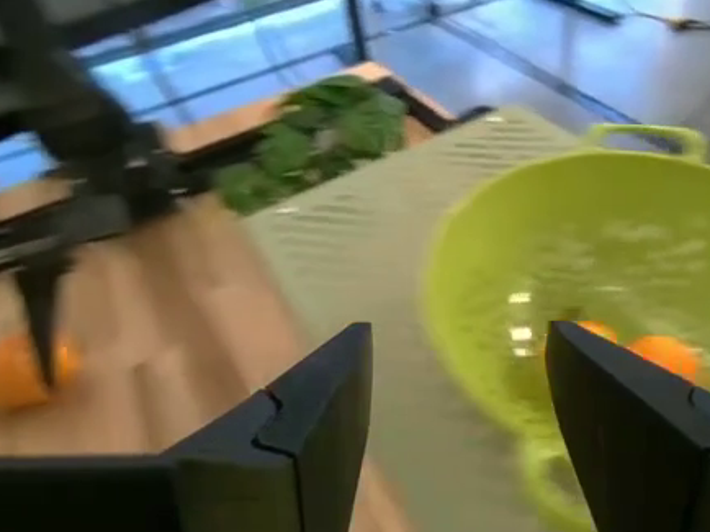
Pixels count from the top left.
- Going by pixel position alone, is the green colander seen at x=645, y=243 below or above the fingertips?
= above
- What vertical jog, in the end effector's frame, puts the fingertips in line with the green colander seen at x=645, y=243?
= 26 mm down
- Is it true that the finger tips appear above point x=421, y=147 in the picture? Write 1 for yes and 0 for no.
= 0
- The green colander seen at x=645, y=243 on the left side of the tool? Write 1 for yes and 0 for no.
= 0
